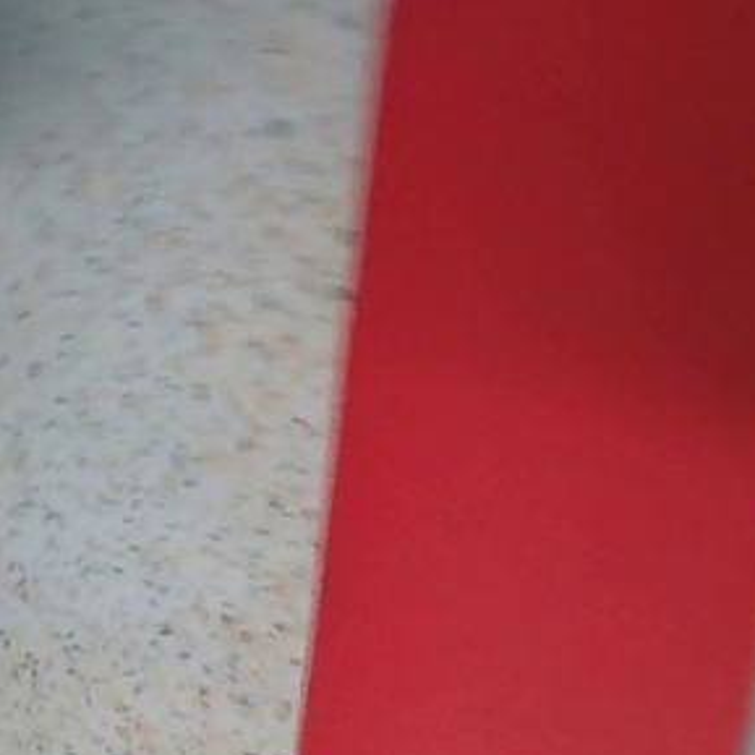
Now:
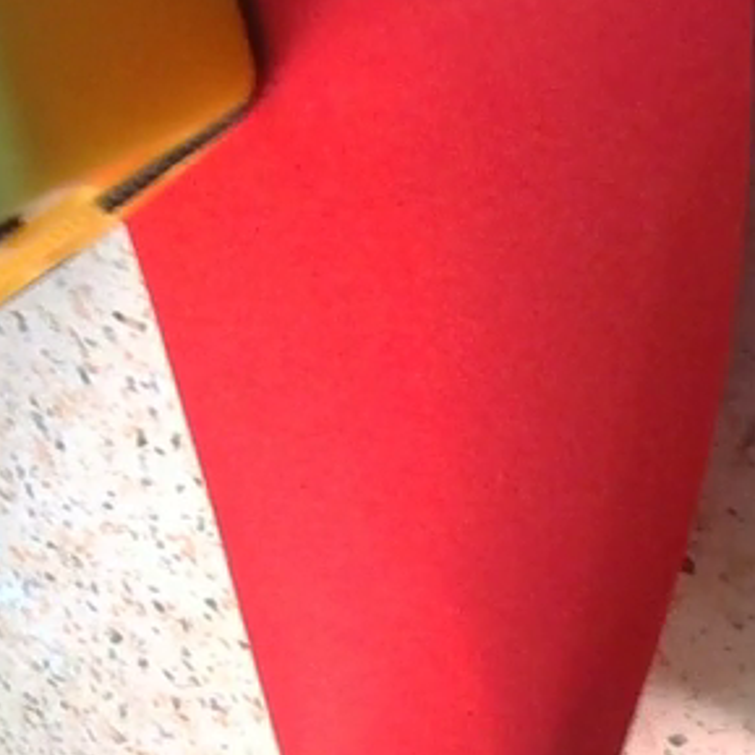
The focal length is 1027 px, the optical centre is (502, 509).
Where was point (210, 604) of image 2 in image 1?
[279, 627]
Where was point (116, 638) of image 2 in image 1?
[166, 631]
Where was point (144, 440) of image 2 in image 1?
[278, 504]
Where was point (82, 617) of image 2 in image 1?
[136, 608]
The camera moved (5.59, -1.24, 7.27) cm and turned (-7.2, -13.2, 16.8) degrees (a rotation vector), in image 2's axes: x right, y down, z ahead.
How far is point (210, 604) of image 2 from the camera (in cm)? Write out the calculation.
In image 1: (279, 627)
Lens distortion: small
Corrected for the turn = (279, 627) rotated by (7.2, 13.2, -16.8) degrees = (540, 521)
Shift in x = 540 - 210 = 330 px
Pixels from centre = 540 - 502 = 38 px
Depth = (focal length · move right - pixels from centre · move ahead) / shift = (1027 · 5.59 - 38 · 7.27) / 330 = (5740.93 - 276.26) / 330 = 5464.67 / 330 = 16.6 cm
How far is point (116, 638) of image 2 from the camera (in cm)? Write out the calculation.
In image 1: (166, 631)
Lens distortion: small
Corrected for the turn = (166, 631) rotated by (7.2, 13.2, -16.8) degrees = (441, 554)
Shift in x = 441 - 116 = 325 px
Pixels from centre = 441 - 502 = -61 px
Depth = (focal length · move right - pixels from centre · move ahead) / shift = (1027 · 5.59 - (-61) · 7.27) / 325 = (5740.93 - (-443.47)) / 325 = 6184.4 / 325 = 19.0 cm
